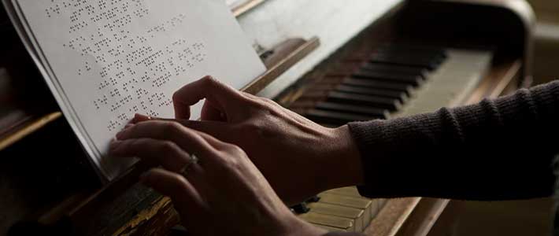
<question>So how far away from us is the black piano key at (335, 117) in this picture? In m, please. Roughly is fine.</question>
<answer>1.48 metres</answer>
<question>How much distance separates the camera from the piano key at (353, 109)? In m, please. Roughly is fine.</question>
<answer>1.50 metres</answer>
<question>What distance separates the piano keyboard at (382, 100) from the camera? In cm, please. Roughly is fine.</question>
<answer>153 centimetres</answer>
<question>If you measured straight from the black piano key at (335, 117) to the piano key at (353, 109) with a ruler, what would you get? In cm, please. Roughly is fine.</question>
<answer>3 centimetres</answer>
